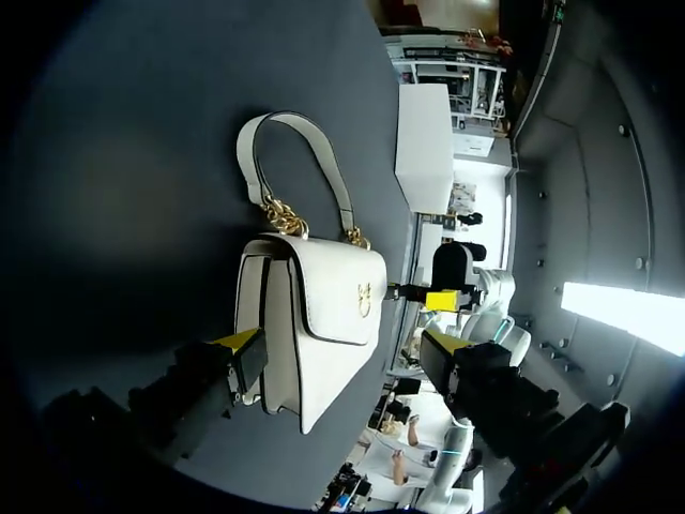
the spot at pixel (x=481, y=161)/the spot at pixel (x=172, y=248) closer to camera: The spot at pixel (x=172, y=248).
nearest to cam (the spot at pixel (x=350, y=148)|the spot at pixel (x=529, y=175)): The spot at pixel (x=350, y=148).
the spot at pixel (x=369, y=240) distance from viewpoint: 408 millimeters.
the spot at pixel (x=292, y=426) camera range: 228 millimeters.
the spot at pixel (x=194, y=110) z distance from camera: 88 millimeters.
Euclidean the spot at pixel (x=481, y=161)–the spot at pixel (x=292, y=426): 5409 millimeters.
